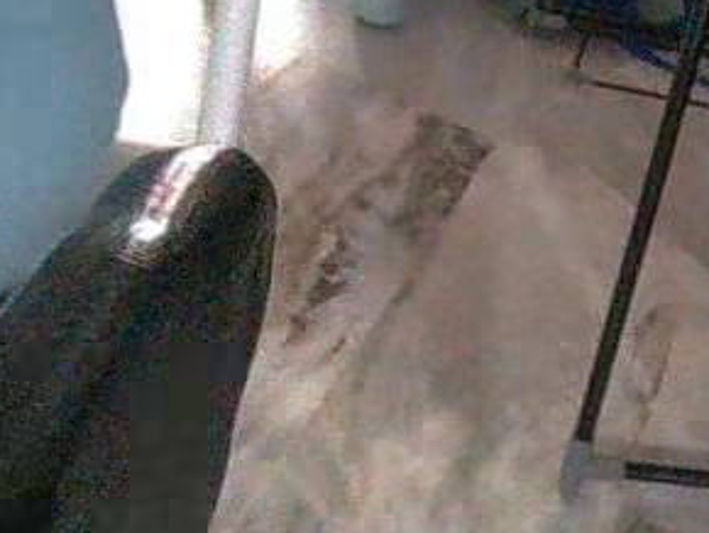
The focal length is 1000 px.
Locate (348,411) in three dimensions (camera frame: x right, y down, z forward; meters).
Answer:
(-0.003, 0.130, 0.933)

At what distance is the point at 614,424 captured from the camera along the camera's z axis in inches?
37.78

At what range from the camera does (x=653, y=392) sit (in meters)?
0.99

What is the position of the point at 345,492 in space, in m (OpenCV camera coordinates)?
(-0.004, 0.190, 0.884)

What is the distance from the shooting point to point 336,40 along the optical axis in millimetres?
1283

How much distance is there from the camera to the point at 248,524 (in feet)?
2.80

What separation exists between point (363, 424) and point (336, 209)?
0.863ft

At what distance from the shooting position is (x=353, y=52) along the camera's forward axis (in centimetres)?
127.2

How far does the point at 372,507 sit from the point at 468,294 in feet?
0.84

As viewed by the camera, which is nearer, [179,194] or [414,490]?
[179,194]

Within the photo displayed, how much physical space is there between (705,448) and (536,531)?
0.657 feet

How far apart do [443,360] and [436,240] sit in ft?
0.51

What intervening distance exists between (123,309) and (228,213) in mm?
20

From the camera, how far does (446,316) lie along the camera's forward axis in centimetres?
101.6

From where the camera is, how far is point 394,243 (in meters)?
1.07

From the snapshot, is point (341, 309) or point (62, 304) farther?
point (341, 309)

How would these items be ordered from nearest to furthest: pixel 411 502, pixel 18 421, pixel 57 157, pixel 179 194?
1. pixel 18 421
2. pixel 179 194
3. pixel 57 157
4. pixel 411 502

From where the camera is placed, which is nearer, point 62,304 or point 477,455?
point 62,304

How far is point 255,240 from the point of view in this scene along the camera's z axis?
9.9cm

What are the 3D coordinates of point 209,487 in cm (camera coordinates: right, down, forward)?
(-1.2, 1.9, 9.4)

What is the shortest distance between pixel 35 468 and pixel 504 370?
938mm

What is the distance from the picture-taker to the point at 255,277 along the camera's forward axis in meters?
0.10

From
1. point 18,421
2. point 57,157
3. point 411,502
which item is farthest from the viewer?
point 411,502
